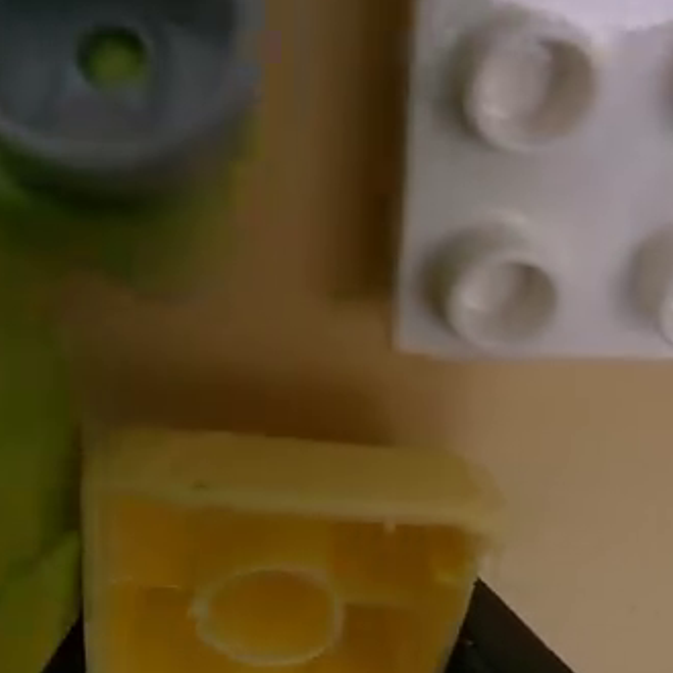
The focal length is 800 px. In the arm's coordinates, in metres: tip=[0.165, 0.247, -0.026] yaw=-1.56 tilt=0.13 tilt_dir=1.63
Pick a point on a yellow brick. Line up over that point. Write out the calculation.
Yellow brick: pixel (268, 616)
Going straight down, the gripper lands at: (254, 588)
Gap right in the image ≈ 0.003 m
Gap up in the image ≈ 0.019 m, ignoring height (the point only appears below the landing spot because of the viewpoint)
Image right, in the arm's axes = (cos(yaw), sin(yaw)) = (cos(-1.56), sin(-1.56)) = (0.011, -1.000)
Image up, in the arm's axes = (-sin(yaw), cos(yaw)) = (1.000, 0.011)
Move = gap right × image right + gap up × image up = 0.003 × (0.011, -1.000) + 0.019 × (1.000, 0.011) = (0.019, -0.003) m
New position = tip + move = (0.165, 0.247) + (0.019, -0.003) = (0.184, 0.244) m
Length of the move = √(0.019² + (-0.003)²) = 0.019 m
Lined up to begin with (within 0.02 m)? 0.019 < 0.02, so yes
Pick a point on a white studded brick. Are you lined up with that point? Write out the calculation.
White studded brick: pixel (620, 109)
Going straight down, the gripper lands at: (254, 588)
Gap right in the image ≈ 0.028 m
Gap up in the image ≈ 0.060 m
Image right, in the arm's axes = (cos(yaw), sin(yaw)) = (cos(-1.56), sin(-1.56)) = (0.011, -1.000)
Image up, in the arm's axes = (-sin(yaw), cos(yaw)) = (1.000, 0.011)
Move = gap right × image right + gap up × image up = 0.028 × (0.011, -1.000) + 0.060 × (1.000, 0.011) = (0.060, -0.027) m
New position = tip + move = (0.165, 0.247) + (0.060, -0.027) = (0.225, 0.220) m
Length of the move = √(0.060² + (-0.027)²) = 0.066 m
Lined up (within 0.02 m)? 0.066 ≥ 0.02, so no
